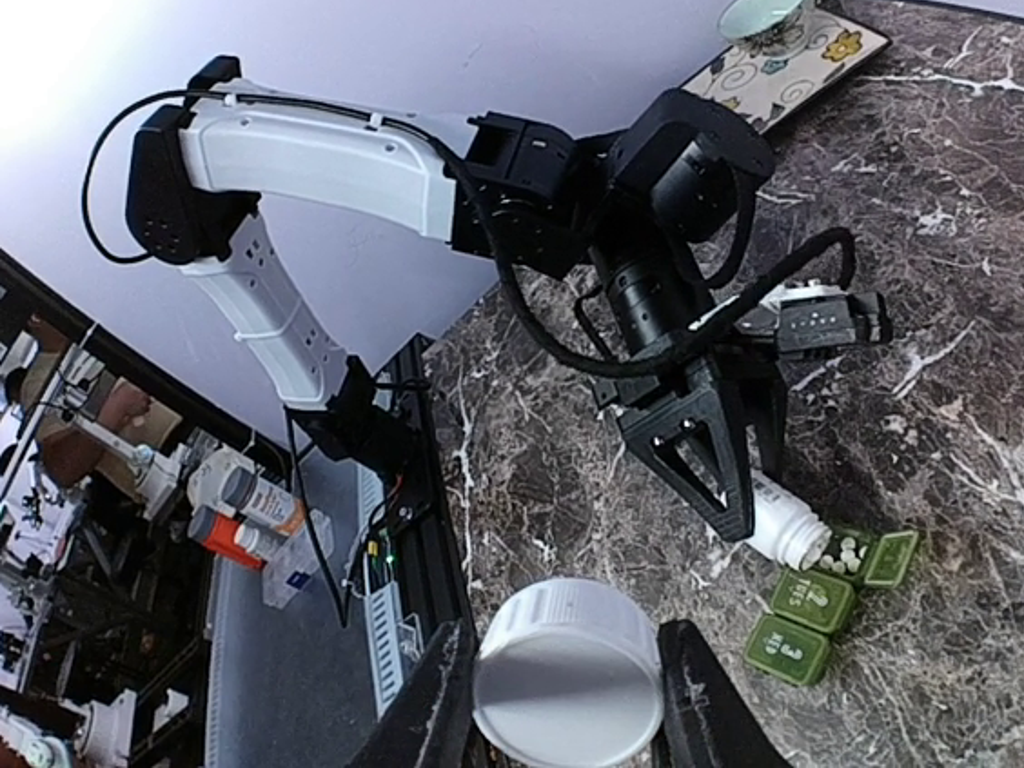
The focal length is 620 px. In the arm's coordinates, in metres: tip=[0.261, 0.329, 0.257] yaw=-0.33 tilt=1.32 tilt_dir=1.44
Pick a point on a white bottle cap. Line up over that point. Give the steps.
White bottle cap: at (567, 690)
Where the gripper would land: (566, 649)
Error right in the picture ≈ 0.007 m
Error up in the picture ≈ -0.010 m
Picture right, in the arm's axes = (cos(yaw), sin(yaw)) = (cos(-0.33), sin(-0.33)) = (0.946, -0.324)
Picture up, in the arm's axes = (-sin(yaw), cos(yaw)) = (0.324, 0.946)
Move = error right · picture right + error up · picture up = 0.007 · (0.946, -0.324) + (-0.010) · (0.324, 0.946) = (0.003, -0.012) m
New position = tip + move = (0.261, 0.329) + (0.003, -0.012) = (0.264, 0.317) m
Distance to move = √(0.003² + (-0.012)²) = 0.012 m
Already lined up (within 0.02 m)? 0.012 < 0.02, so yes
